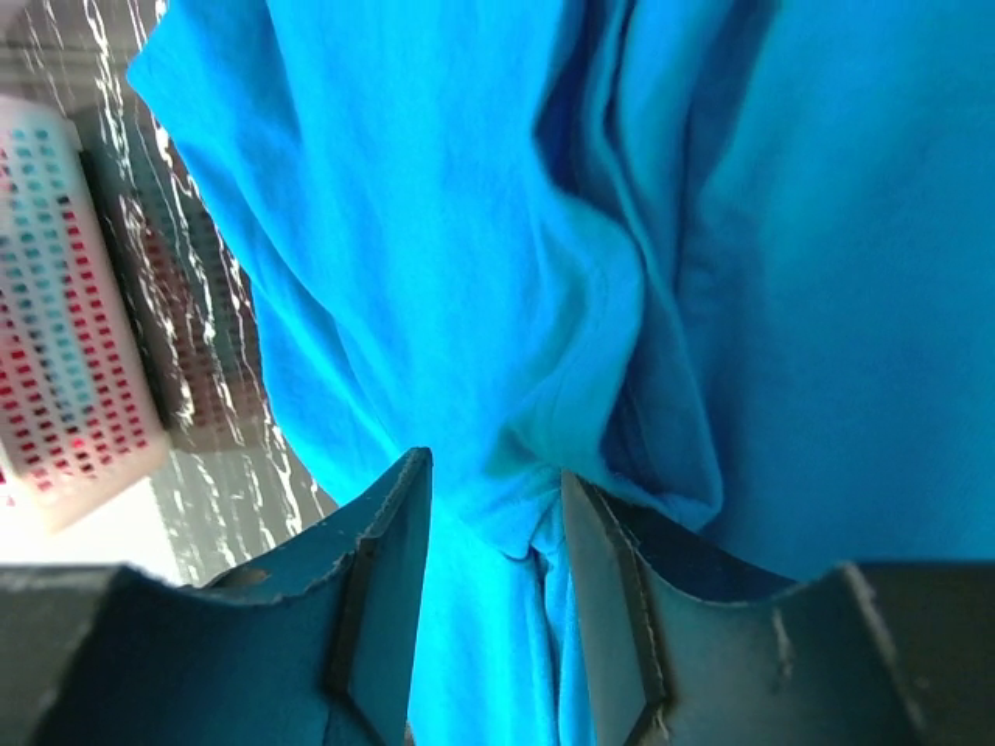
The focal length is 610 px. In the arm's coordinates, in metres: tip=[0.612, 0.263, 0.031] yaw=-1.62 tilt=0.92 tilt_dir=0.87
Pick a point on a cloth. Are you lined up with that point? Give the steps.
Cloth: at (658, 249)
Where the gripper would land, going straight down: (526, 444)
Gap right in the image ≈ 0.031 m
Gap up in the image ≈ 0.053 m
Image right, in the arm's axes = (cos(yaw), sin(yaw)) = (cos(-1.62), sin(-1.62)) = (-0.049, -0.999)
Image up, in the arm's axes = (-sin(yaw), cos(yaw)) = (0.999, -0.049)
Move = gap right × image right + gap up × image up = 0.031 × (-0.049, -0.999) + 0.053 × (0.999, -0.049) = (0.051, -0.034) m
New position = tip + move = (0.612, 0.263) + (0.051, -0.034) = (0.663, 0.229) m
Distance to move = √(0.051² + (-0.034)²) = 0.061 m
Lined up (within 0.02 m)? 0.061 ≥ 0.02, so no
